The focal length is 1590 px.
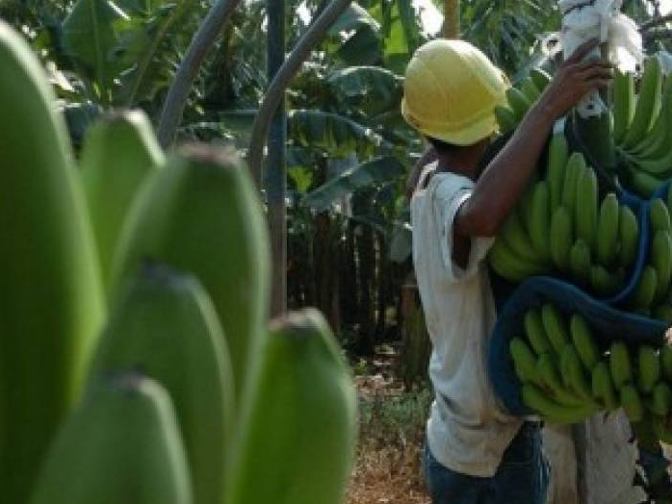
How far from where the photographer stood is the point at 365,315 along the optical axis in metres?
17.9

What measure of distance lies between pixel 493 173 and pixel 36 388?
8.43 ft

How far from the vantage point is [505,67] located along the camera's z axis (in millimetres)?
12757

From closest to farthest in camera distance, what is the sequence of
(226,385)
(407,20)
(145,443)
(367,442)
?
1. (145,443)
2. (226,385)
3. (367,442)
4. (407,20)

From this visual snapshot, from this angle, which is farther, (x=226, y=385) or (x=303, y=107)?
(x=303, y=107)

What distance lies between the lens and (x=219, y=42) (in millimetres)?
11692

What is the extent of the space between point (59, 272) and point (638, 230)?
2.66m

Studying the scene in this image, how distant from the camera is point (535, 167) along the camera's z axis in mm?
3701

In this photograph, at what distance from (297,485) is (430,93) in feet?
9.00

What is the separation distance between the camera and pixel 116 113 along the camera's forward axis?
1.43 metres

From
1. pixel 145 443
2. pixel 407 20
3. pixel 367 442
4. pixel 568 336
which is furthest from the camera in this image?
pixel 407 20

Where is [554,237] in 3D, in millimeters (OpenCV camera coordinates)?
(498, -34, 3618)

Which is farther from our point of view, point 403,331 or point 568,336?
point 403,331

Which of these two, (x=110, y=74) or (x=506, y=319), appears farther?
(x=110, y=74)

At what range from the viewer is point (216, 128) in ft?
37.4

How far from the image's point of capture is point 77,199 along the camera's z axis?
115cm

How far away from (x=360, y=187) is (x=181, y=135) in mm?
1888

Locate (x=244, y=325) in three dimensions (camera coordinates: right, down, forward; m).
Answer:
(-0.07, 0.05, 1.15)

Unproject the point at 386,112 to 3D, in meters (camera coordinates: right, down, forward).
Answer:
(0.41, -1.13, 12.85)

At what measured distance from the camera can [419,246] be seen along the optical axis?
12.8 feet

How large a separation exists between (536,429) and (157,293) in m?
3.02

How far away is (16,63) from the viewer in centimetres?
109

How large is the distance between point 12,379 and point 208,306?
190 mm
